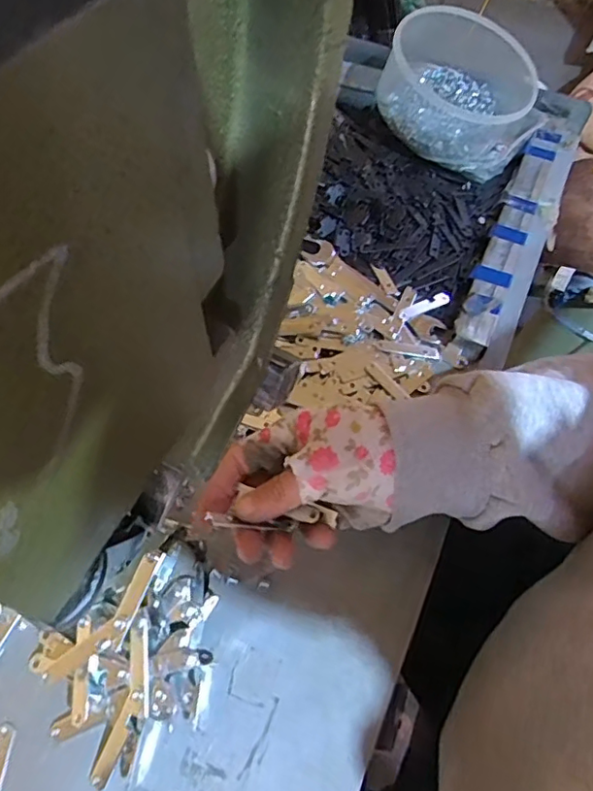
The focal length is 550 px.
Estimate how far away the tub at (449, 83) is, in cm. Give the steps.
Edge pixels: (397, 26), (530, 137)
True size: about 18.0 cm
Size in pixels = sqrt((530 - 397)^2 + (137 - 26)^2) = 173 px
Distance from the camera = focal length * true size / size in pixels = 550 * 18.0 / 173 = 57.2 cm
